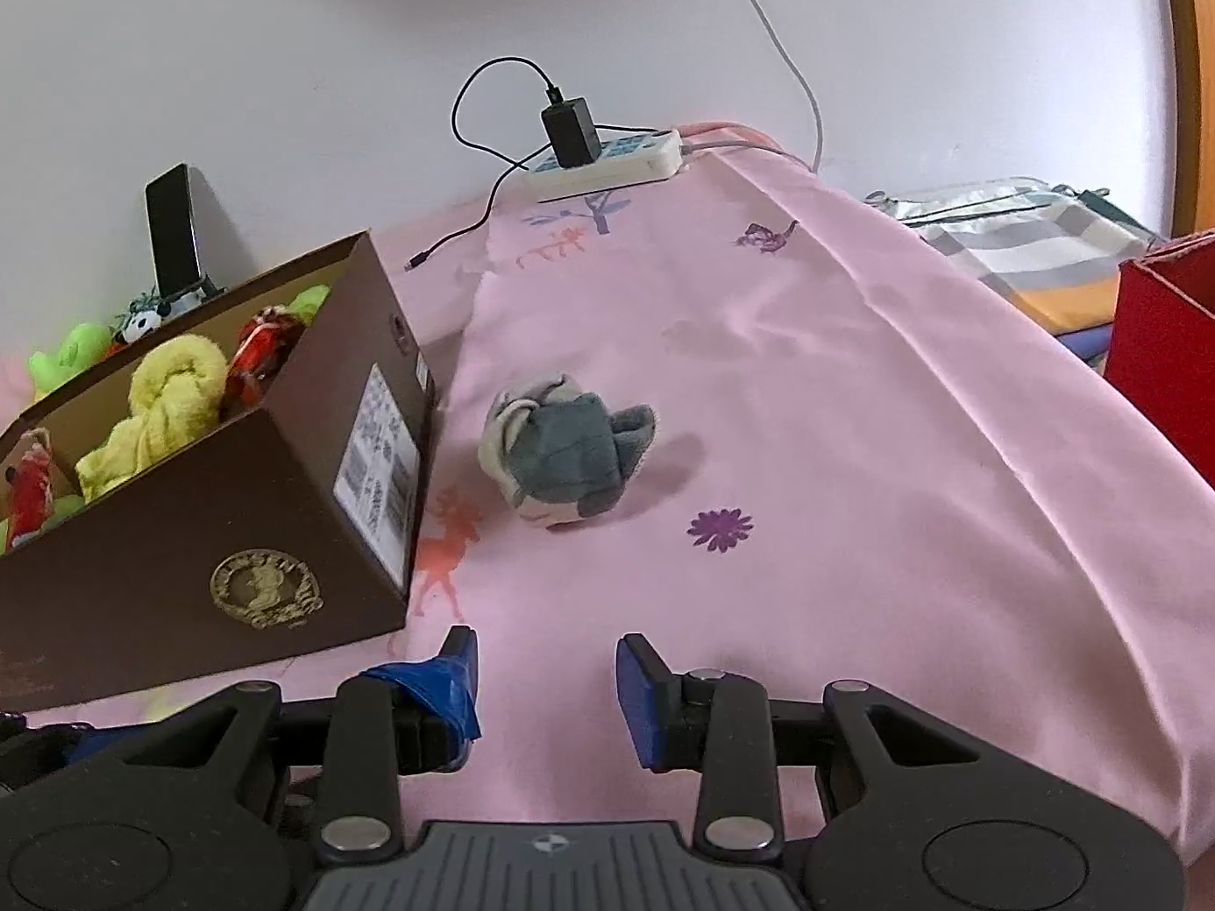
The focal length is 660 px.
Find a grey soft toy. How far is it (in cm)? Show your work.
Position in the image: (562, 461)
Endpoints: (485, 424), (629, 479)
Apparent size = sqrt((629 - 485)**2 + (479 - 424)**2) = 154 px
True size ~ 6.1 cm
Distance from the camera = focal length * true size / apparent size = 660 * 6.1 / 154 = 26.1 cm
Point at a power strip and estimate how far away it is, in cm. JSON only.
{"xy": [630, 160], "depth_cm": 59.5}
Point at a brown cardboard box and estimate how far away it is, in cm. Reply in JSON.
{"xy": [270, 540], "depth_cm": 21.9}
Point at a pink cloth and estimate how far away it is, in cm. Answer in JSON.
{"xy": [884, 480], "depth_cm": 23.5}
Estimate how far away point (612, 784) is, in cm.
18.0
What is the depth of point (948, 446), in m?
0.24
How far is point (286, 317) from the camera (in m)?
0.30
